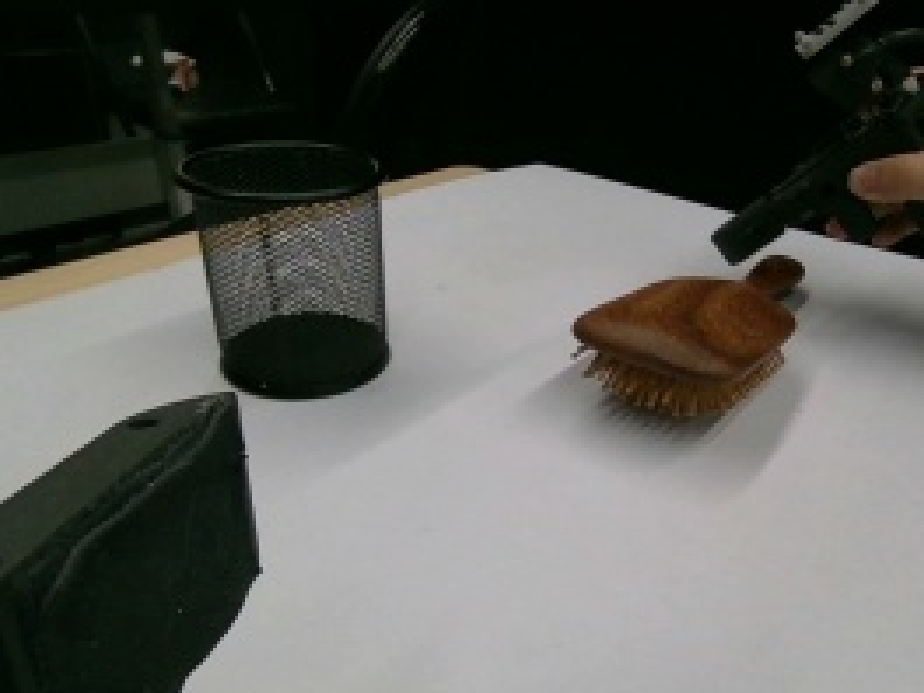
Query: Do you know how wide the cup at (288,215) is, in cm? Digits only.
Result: 7.4
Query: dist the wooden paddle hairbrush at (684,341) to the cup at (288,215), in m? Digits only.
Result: 0.175
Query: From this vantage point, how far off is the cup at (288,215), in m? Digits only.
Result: 0.315
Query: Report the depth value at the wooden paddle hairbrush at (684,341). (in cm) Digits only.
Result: 33.1
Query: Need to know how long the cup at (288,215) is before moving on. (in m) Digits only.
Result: 0.126
